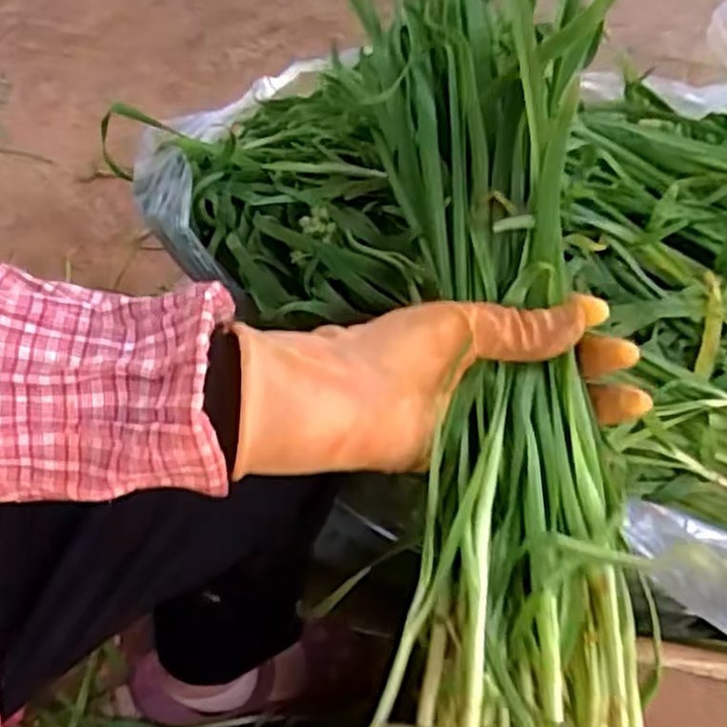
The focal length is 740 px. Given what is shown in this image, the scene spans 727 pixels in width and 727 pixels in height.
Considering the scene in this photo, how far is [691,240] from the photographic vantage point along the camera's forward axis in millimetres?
507

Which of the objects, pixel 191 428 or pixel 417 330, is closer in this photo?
pixel 191 428

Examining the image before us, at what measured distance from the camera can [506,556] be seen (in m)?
0.331

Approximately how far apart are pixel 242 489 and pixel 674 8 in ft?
5.359

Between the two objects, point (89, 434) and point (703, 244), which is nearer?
point (89, 434)

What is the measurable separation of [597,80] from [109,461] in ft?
1.867

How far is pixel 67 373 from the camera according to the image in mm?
303

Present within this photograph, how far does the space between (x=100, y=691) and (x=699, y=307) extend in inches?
24.69

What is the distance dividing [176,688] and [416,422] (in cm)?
43.7

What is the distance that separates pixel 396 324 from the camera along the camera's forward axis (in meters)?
0.345

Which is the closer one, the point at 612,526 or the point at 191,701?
the point at 612,526

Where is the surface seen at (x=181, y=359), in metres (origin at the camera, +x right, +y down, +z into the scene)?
(-0.078, -0.002, 0.302)

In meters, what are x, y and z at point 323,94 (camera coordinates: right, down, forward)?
(-0.034, -0.202, 0.555)

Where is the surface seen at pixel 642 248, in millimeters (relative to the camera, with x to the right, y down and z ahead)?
(157, -69, 480)

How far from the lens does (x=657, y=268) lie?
484mm

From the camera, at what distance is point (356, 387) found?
0.329 m

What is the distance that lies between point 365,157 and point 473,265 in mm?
150

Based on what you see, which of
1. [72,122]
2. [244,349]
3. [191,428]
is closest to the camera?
[191,428]

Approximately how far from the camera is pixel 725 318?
1.548 feet

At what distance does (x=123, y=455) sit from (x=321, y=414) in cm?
8.9

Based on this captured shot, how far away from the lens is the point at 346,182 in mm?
462

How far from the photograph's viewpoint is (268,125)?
1.853 feet

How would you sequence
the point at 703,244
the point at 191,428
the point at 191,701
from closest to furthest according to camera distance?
the point at 191,428 → the point at 703,244 → the point at 191,701
